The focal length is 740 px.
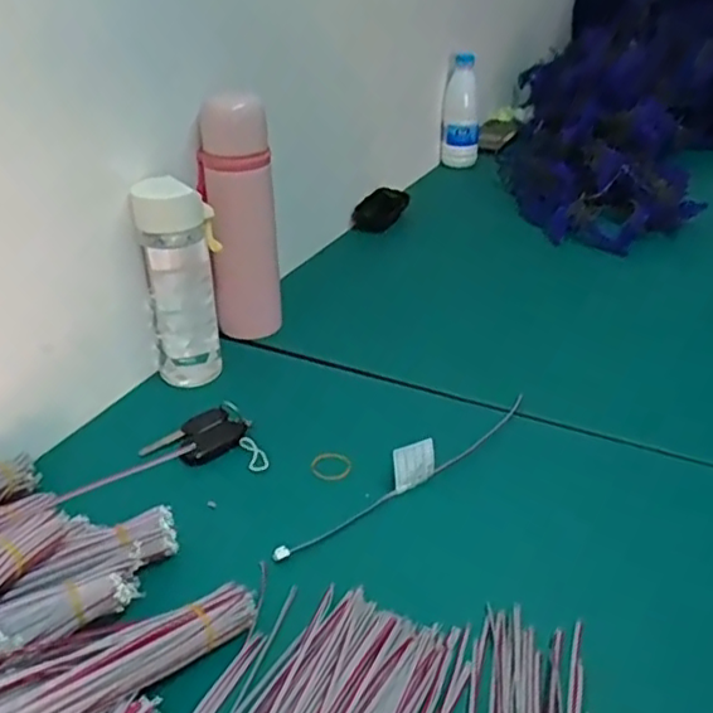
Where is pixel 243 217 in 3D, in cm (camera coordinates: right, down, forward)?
(-10.9, -13.4, 71.0)

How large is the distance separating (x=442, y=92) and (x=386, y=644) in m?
0.939

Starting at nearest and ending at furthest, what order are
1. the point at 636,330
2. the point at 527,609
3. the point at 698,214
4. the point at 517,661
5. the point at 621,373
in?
the point at 517,661
the point at 527,609
the point at 698,214
the point at 636,330
the point at 621,373

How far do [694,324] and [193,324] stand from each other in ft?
2.921

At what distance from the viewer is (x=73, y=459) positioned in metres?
0.614

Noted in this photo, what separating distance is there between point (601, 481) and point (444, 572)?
7.61 inches

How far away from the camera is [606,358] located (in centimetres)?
135.4

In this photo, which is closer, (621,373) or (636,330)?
(636,330)

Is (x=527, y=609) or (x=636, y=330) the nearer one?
(x=527, y=609)

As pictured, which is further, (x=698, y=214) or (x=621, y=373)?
(x=621, y=373)

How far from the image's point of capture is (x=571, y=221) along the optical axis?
1.010 m

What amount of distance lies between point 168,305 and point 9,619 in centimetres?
33.1

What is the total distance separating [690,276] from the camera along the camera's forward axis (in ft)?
3.644

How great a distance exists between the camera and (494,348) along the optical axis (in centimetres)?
137.0

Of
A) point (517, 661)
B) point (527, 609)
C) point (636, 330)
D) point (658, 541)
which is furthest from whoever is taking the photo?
point (636, 330)

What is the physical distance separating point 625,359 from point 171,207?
0.985 meters

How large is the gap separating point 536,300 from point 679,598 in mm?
612

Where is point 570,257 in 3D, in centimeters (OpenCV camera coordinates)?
(30.4, -14.1, 104.8)

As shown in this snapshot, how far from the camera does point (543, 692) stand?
424mm

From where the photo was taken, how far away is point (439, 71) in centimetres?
112.2

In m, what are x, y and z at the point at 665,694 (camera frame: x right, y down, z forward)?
(0.290, 0.317, 0.691)

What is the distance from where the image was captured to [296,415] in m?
0.668

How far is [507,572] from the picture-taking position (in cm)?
69.7
